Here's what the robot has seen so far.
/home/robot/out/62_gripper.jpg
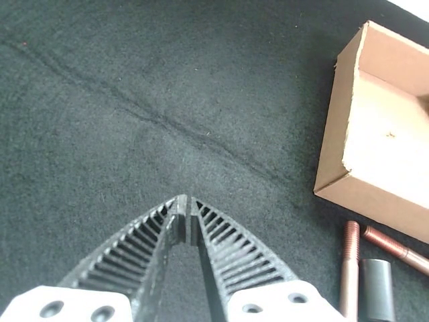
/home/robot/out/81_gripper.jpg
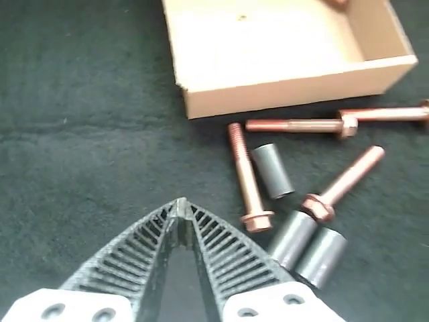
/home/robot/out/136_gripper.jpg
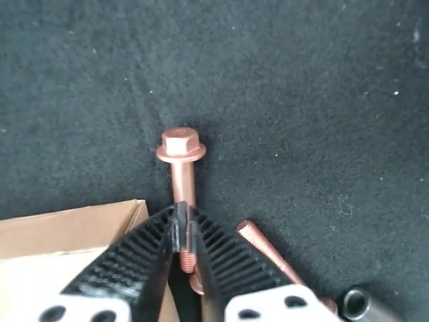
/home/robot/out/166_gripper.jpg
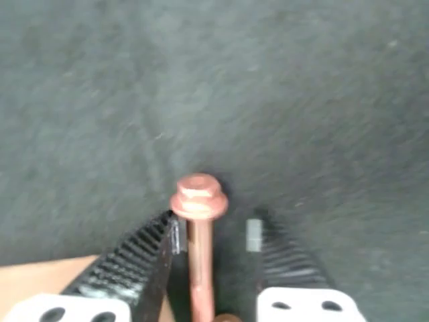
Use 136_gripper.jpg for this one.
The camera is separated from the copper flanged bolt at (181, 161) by 13.4 cm.
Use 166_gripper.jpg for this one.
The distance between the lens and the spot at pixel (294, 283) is 8.0 cm.
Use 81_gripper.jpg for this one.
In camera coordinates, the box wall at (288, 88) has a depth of 19.4 cm.
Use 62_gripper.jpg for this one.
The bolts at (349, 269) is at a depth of 20.8 cm.
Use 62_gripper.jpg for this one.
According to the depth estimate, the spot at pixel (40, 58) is 24.9 cm from the camera.
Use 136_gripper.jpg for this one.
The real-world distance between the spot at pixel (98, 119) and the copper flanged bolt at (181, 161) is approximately 4.5 cm.
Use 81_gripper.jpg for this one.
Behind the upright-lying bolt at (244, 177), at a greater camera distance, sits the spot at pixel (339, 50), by 4.1 cm.
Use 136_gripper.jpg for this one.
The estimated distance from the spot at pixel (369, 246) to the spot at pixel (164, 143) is 12.3 cm.
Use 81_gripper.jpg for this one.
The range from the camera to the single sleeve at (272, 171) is 20.2 cm.
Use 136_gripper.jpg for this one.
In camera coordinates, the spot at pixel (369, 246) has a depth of 16.5 cm.
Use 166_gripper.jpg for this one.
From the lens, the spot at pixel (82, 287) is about 7.9 cm away.
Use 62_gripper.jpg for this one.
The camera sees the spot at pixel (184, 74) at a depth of 26.7 cm.
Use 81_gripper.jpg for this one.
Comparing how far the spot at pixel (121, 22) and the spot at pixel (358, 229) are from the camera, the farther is the spot at pixel (121, 22).
